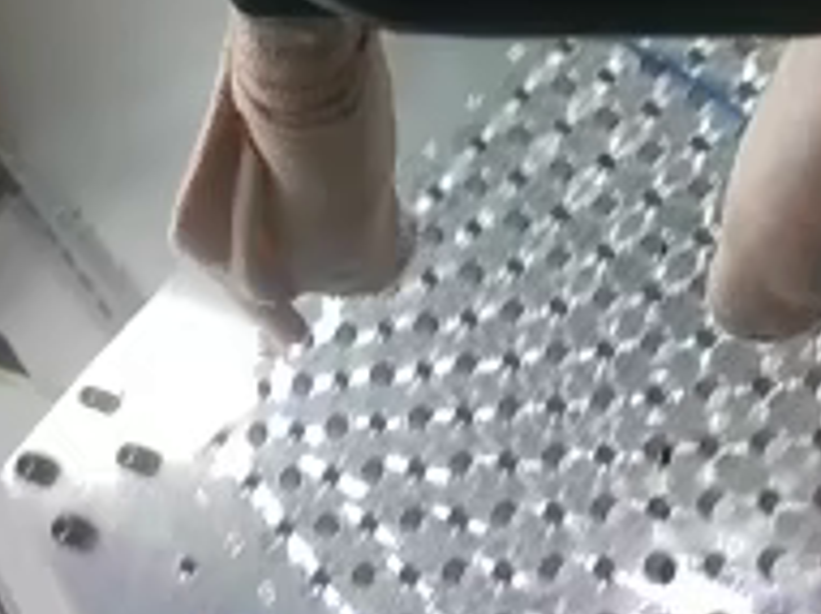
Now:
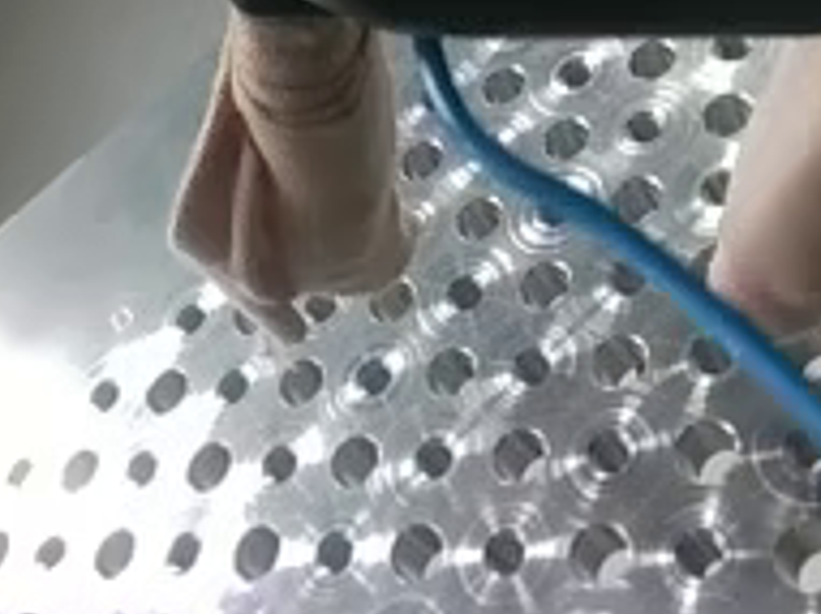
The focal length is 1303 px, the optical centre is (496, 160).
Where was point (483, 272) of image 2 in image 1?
[566, 194]
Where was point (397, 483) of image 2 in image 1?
[536, 315]
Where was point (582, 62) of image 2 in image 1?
[606, 60]
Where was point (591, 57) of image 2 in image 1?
[611, 58]
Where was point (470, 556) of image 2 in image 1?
[583, 348]
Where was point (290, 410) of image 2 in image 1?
[464, 283]
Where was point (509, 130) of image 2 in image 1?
[567, 106]
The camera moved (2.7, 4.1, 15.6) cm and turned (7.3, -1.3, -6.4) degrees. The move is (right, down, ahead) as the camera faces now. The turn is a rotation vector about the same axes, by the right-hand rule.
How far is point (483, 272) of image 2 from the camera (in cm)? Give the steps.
Same point in image 1: (566, 194)
Lens distortion: small
Without the rotation = (566, 194) rotated by (-7.3, 1.3, 6.4) degrees = (583, 371)
Shift in x = 583 - 483 = 100 px
Pixels from centre = 583 - 496 = 87 px
Depth = (focal length * move right - pixels from centre * move ahead) / shift = (1303 * 2.7 - 87 * 15.6) / 100 = (3518.1 - 1357.2) / 100 = 2160.9 / 100 = 21.6 cm
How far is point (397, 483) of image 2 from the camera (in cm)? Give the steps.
Same point in image 1: (536, 315)
Lens distortion: small
Without the rotation = (536, 315) rotated by (-7.3, 1.3, 6.4) degrees = (540, 492)
Shift in x = 540 - 397 = 143 px
Pixels from centre = 540 - 496 = 44 px
Depth = (focal length * move right - pixels from centre * move ahead) / shift = (1303 * 2.7 - 44 * 15.6) / 143 = (3518.1 - 686.4) / 143 = 2831.7 / 143 = 19.8 cm
